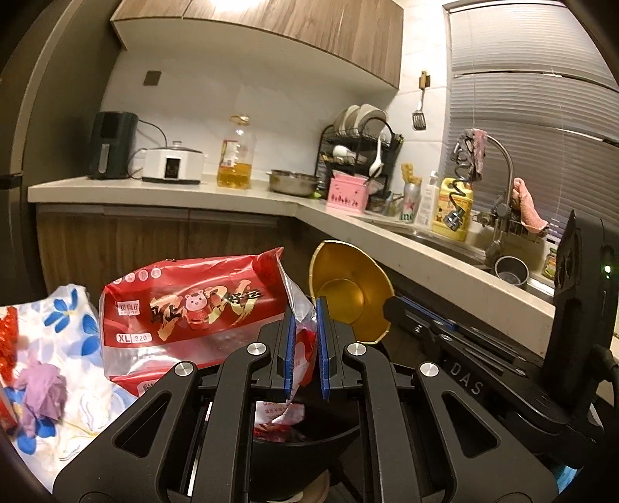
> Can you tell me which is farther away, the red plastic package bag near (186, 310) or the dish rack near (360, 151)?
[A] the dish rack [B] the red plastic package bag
A
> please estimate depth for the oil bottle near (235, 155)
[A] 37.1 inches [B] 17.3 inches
A
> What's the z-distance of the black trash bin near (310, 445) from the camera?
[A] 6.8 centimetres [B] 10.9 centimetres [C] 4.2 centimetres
B
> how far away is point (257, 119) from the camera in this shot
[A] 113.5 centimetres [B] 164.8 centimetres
A
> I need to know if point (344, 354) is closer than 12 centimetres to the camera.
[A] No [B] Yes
B
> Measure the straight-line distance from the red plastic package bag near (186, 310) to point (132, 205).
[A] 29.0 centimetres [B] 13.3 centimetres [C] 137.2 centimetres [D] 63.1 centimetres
D
